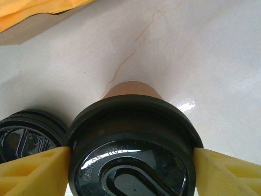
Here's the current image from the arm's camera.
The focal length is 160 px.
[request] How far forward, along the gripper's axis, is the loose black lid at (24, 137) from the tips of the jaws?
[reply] 6.1 cm.
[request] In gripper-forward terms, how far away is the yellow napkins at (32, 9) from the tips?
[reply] 5.4 cm.
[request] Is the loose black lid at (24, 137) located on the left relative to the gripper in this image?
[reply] Yes.
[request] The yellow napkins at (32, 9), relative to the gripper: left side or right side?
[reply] Left.
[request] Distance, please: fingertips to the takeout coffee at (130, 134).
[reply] 2.7 cm.
